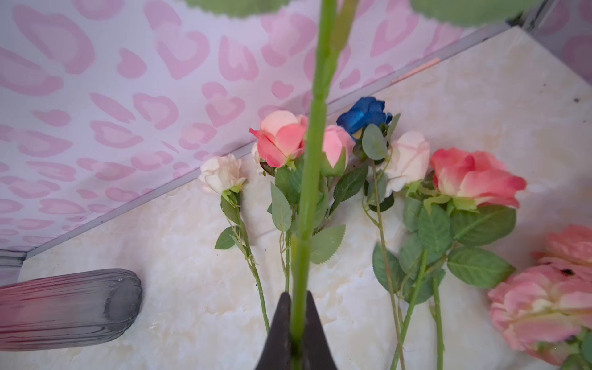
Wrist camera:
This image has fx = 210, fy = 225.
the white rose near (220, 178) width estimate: 65mm
